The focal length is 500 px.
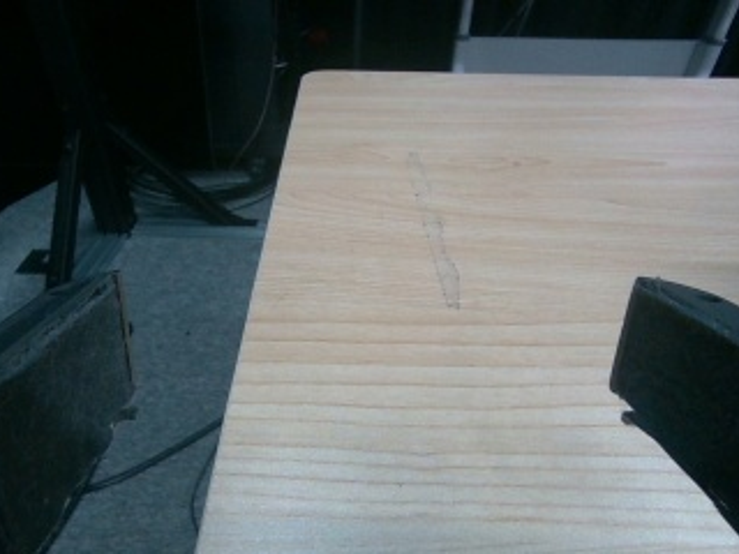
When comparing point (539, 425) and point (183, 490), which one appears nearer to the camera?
point (539, 425)

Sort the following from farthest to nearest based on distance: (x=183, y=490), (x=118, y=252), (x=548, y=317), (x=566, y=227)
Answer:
(x=118, y=252) > (x=183, y=490) > (x=566, y=227) > (x=548, y=317)

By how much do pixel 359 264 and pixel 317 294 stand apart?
0.027 metres

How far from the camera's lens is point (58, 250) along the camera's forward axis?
99.6cm

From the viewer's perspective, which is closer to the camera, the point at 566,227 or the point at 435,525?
the point at 435,525

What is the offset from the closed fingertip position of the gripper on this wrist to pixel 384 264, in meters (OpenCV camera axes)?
(0.007, -0.013, 0.106)

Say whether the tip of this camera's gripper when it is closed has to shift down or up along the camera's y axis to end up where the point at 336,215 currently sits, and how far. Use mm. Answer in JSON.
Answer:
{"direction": "up", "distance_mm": 38}

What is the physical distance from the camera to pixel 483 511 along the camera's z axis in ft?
0.446

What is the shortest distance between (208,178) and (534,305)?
1.343 m

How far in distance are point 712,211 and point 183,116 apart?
1.308 metres

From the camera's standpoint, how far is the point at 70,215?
1.012 metres

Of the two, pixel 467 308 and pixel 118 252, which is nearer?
pixel 467 308

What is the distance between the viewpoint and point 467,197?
0.270 metres

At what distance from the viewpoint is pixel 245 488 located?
5.30 inches

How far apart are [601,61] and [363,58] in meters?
0.603

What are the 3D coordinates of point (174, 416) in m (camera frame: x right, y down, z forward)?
(-0.342, 0.245, 0.851)

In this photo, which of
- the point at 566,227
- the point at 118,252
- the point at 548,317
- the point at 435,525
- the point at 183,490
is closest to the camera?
the point at 435,525

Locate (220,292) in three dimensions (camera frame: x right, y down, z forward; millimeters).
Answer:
(-339, 34, 1116)

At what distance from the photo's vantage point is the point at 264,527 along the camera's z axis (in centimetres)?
12.7

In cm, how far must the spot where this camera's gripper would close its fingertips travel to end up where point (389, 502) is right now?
5.7

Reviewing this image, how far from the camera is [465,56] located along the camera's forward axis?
1.304 m

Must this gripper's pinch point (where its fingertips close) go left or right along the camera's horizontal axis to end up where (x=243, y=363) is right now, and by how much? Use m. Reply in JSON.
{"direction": "left", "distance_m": 0.043}

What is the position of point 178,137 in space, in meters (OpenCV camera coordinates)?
(-0.530, -0.389, 1.350)

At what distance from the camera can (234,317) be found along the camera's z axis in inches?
41.54

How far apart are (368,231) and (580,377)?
11.0 cm

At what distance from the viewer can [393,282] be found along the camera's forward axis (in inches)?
8.28

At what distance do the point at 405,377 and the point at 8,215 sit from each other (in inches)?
58.97
